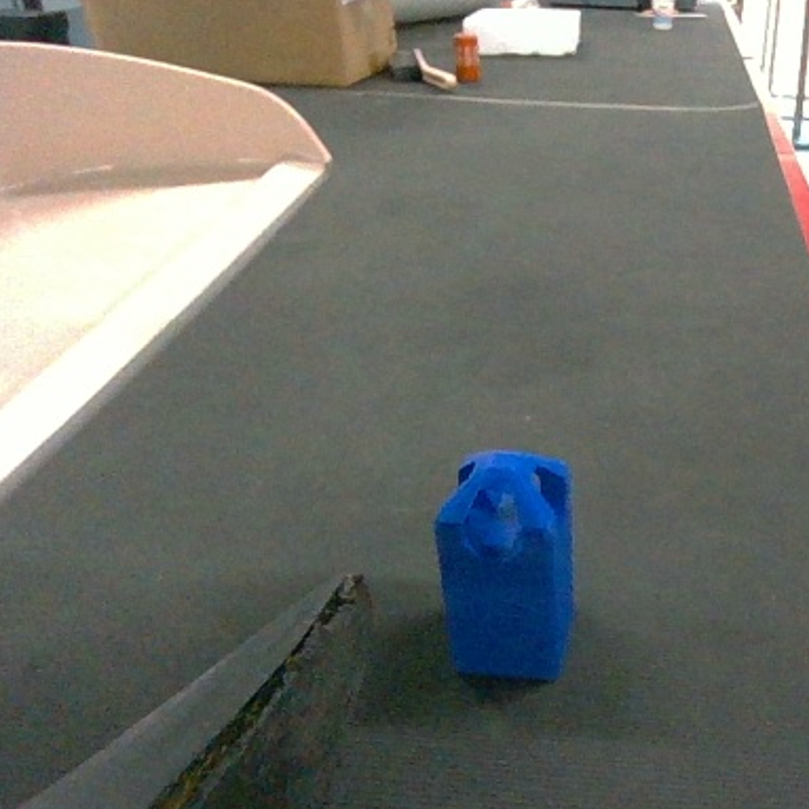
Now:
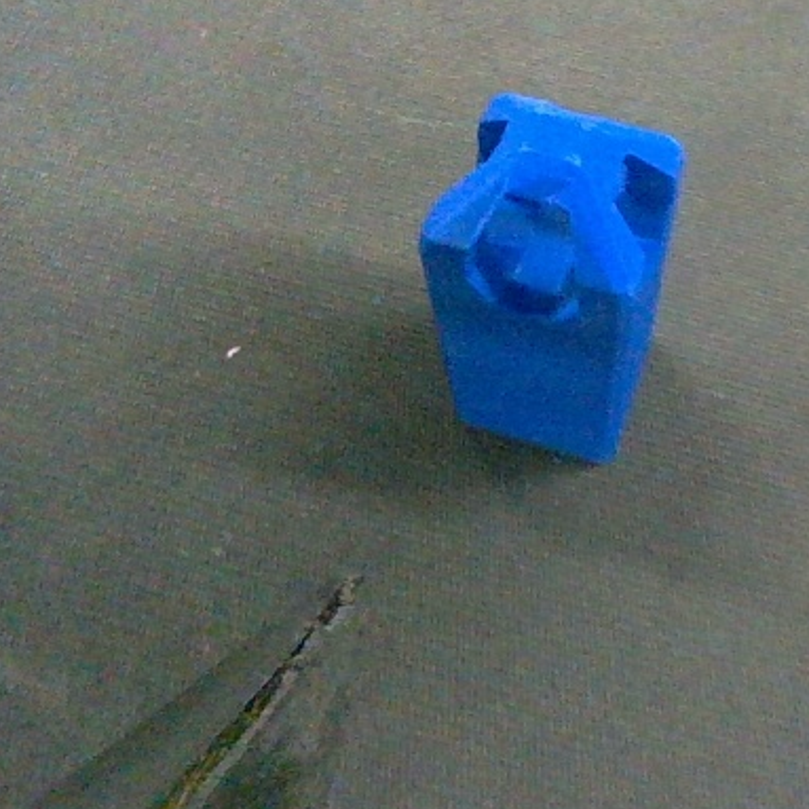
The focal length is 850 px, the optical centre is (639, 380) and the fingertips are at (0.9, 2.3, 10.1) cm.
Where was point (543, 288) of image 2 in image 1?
[503, 546]
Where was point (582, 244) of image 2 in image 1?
[521, 509]
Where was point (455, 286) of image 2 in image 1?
[454, 548]
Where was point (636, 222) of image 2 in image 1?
[549, 503]
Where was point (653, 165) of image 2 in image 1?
[554, 472]
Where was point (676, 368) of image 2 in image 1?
[594, 619]
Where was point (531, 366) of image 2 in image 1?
[501, 600]
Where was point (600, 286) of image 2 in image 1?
[534, 529]
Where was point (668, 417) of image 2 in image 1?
[592, 647]
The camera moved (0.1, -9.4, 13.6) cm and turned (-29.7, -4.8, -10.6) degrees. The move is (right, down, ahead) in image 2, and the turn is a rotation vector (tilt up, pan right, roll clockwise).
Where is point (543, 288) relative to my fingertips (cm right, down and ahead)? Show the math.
Same point in image 1: (503, 546)
Lens distortion: small
Corrected for the turn = (503, 546) rotated by (29.7, 4.8, 10.6) degrees = (586, 73)
Disparity in y = 73 - 288 = -215 px
Pixels from centre = 73 - 380 = -307 px
Depth = (focal length · move down - pixels from centre · move ahead) / disparity = (850 · (-9.4) - (-307) · 13.6) / (-215) = (-7990 - (-4175.2)) / (-215) = -3814.8 / (-215) = 17.7 cm
Right of the camera = (x - centre x) · depth / focal length = (543 - 639) · 17.7 / 850 = -2.0 cm
Down from the camera = (y - centre y) · depth / focal length = (288 - 380) · 17.7 / 850 = -1.9 cm
Offset = (right, down, depth) - fingertips = (-2.0, -1.9, 17.7) - (0.9, 2.3, 10.1) = (-2.9, -4.2, 7.6) cm
Between the fingers? no
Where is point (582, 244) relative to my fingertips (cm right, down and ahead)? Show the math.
Same point in image 1: (521, 509)
Lens distortion: small
Corrected for the turn = (521, 509) rotated by (29.7, 4.8, 10.6) degrees = (609, 36)
Disparity in y = 36 - 244 = -208 px
Pixels from centre = 36 - 380 = -344 px
Depth = (focal length · move down - pixels from centre · move ahead) / disparity = (850 · (-9.4) - (-344) · 13.6) / (-208) = (-7990 - (-4678.4)) / (-208) = -3311.6 / (-208) = 15.9 cm
Right of the camera = (x - centre x) · depth / focal length = (582 - 639) · 15.9 / 850 = -1.1 cm
Down from the camera = (y - centre y) · depth / focal length = (244 - 380) · 15.9 / 850 = -2.5 cm
Offset = (right, down, depth) - fingertips = (-1.1, -2.5, 15.9) - (0.9, 2.3, 10.1) = (-2.0, -4.8, 5.8) cm
Between the fingers? no
